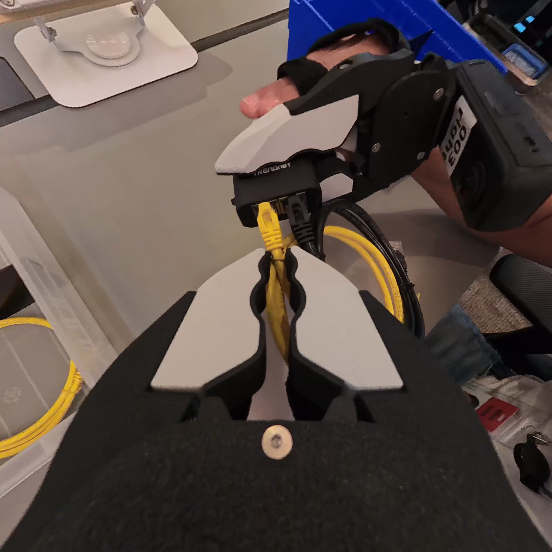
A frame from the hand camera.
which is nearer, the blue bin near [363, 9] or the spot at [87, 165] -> the spot at [87, 165]
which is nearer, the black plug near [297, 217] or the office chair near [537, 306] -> the black plug
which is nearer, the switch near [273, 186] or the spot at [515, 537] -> the spot at [515, 537]
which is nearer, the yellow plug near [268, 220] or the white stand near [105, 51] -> the yellow plug
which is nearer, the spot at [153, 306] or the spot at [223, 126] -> the spot at [153, 306]
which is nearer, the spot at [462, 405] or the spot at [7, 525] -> the spot at [462, 405]
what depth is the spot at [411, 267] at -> about 36.7 cm
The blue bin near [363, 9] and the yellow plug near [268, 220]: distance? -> about 56.6 cm
